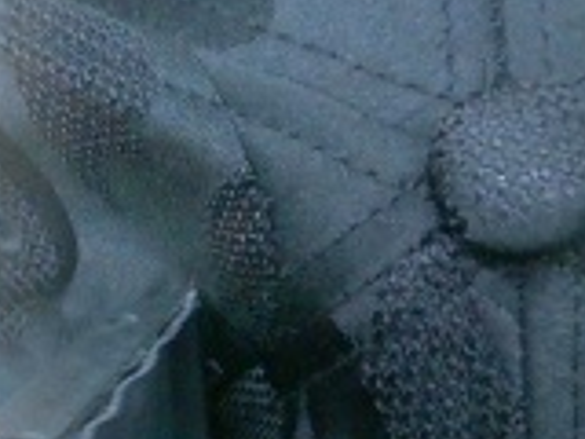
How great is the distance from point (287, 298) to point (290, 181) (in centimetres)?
1.3

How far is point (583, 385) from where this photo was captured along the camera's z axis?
0.092 metres

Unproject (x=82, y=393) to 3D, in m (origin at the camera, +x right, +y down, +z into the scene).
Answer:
(-0.019, 0.016, 0.075)

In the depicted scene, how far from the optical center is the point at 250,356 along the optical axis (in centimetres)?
9.3

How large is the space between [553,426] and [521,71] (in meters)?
0.042

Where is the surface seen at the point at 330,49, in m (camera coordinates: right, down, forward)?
(0.005, -0.019, 0.090)

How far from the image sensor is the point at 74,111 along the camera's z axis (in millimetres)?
96

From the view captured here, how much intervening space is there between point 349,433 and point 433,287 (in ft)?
0.075

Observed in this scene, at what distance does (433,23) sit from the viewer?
0.288 ft

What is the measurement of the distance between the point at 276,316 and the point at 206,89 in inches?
1.02

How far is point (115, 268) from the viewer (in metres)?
0.099

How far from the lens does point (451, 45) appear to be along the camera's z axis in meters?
0.087

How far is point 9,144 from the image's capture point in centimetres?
10.2

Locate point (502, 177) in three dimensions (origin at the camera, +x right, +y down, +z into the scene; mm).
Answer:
(24, -5, 90)

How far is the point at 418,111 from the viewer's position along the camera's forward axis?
8.6cm

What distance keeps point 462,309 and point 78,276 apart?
0.153 feet

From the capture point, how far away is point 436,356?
97 millimetres
